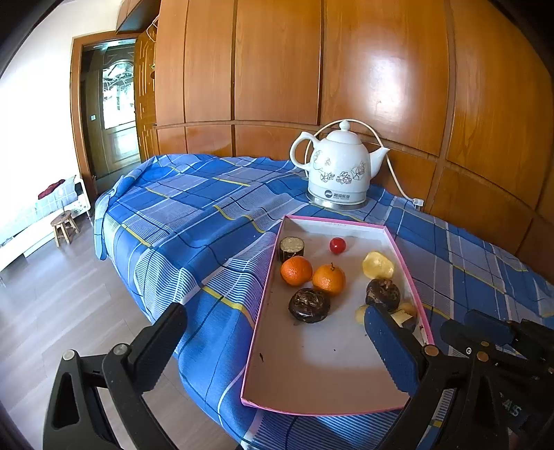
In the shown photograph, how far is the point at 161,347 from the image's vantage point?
0.073m

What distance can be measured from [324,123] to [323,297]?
0.567 metres

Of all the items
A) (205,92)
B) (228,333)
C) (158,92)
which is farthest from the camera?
(158,92)

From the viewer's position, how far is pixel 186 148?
3.385 feet

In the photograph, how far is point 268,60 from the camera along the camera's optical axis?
1.796 ft

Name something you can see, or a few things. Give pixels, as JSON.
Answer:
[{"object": "glass pane", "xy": [116, 107]}, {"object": "small wooden stool", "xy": [61, 223]}, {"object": "glossy brown wooden wall panels", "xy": [381, 62]}, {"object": "pale wood-plank floor", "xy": [52, 312]}]

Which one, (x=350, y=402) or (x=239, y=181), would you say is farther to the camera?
(x=239, y=181)

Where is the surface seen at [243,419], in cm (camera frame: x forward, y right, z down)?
(13.4, -2.8, 15.3)

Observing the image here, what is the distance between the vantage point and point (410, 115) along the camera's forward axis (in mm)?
414

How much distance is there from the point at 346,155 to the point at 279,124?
377 mm

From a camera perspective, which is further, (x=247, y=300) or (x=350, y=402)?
(x=247, y=300)

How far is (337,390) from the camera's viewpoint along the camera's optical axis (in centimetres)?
15.8

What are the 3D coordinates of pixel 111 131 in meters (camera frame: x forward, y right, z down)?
(2.666, -3.048, -2.055)

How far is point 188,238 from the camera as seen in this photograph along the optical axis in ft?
1.150

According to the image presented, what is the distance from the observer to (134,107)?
1.840m

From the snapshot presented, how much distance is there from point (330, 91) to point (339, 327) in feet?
2.061

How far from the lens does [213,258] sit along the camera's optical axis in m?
0.301

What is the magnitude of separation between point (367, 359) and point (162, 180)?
74.6 cm
